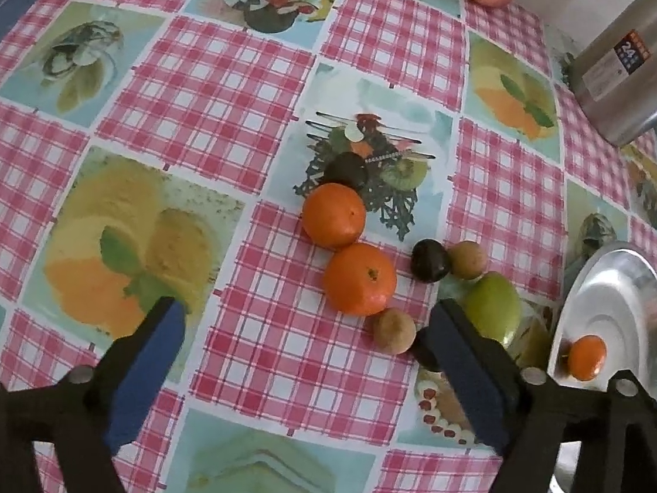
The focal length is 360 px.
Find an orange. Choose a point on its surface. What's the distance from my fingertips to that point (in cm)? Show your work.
Where the fingertips would meet: at (302, 295), depth ≈ 13.1 cm
Orange: at (360, 279), depth ≈ 17.7 cm
Ahead = object depth - fingertip depth = 17.7 - 13.1 = 4.6 cm
Right of the fingertips ≈ 2.9 cm
Down from the fingertips ≈ 0.4 cm
Distance = √(ahead² + right² + down²) = √(4.6² + 2.9² + 0.4²) = 5.5 cm
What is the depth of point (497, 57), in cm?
29.9
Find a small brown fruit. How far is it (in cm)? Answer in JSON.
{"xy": [392, 327], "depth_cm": 18.3}
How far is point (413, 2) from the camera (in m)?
0.303
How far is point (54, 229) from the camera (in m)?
0.186
